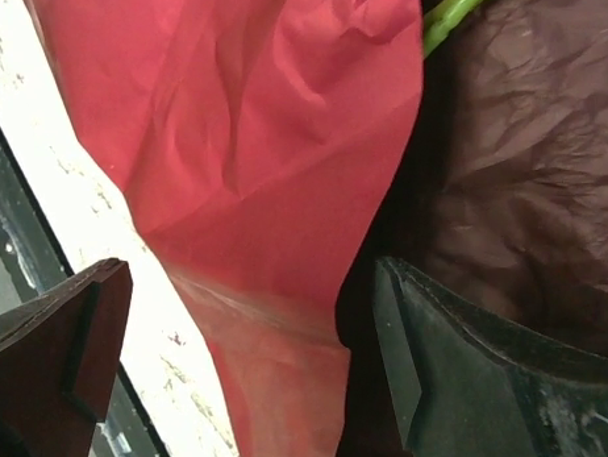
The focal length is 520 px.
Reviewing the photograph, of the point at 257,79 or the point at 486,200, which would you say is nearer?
the point at 486,200

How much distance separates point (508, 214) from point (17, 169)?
409mm

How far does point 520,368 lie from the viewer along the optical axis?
0.230ft

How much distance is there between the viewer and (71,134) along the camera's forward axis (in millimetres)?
322

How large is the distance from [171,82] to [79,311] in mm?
142

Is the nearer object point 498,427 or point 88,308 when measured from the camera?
point 498,427

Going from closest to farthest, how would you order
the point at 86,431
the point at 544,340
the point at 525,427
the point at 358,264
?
the point at 525,427 → the point at 544,340 → the point at 86,431 → the point at 358,264

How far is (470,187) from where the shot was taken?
15.5cm

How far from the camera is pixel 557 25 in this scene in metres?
0.127

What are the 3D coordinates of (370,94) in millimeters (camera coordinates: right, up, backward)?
(19, 39, -150)

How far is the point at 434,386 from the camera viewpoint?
98 mm

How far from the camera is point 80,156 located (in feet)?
1.055

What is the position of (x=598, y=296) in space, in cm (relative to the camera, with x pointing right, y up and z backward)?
(7.6, -1.8, -13.9)

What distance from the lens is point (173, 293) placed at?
292 mm

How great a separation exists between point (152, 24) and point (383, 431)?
0.195 metres

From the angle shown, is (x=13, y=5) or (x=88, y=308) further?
(x=13, y=5)

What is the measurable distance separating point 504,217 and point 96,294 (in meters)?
0.112

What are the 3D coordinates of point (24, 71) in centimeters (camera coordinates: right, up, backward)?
(-19.7, 11.0, -34.5)

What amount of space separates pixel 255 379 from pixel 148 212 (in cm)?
10.0

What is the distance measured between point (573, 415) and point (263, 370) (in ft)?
0.556

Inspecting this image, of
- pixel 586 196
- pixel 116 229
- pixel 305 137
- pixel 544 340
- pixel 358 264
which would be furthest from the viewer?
pixel 116 229

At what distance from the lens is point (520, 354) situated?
0.256 ft

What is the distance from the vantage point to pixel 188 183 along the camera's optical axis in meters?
0.229
